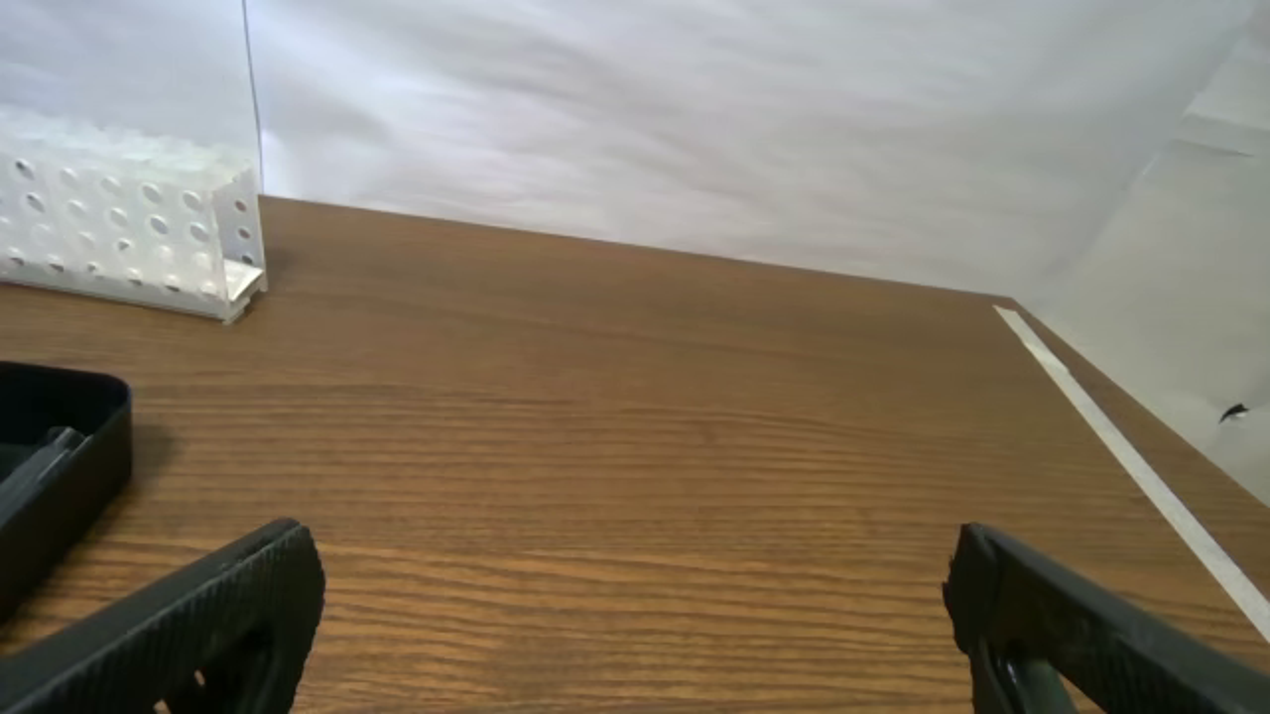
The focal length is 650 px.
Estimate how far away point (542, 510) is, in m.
0.33
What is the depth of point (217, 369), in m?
0.37
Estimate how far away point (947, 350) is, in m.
0.58
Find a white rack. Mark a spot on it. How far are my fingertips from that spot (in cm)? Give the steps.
Where the fingertips would meet: pixel (633, 563), depth ≈ 9.9 cm
White rack: pixel (129, 215), depth ≈ 37.0 cm
Ahead = object depth − fingertip depth = 37.0 − 9.9 = 27.1 cm
Right of the fingertips ≈ -28.9 cm
Down from the fingertips ≈ -11.6 cm
Total distance = √(ahead² + right² + down²) = √(27.1² + (-28.9)² + (-11.6)²) = 41.3 cm
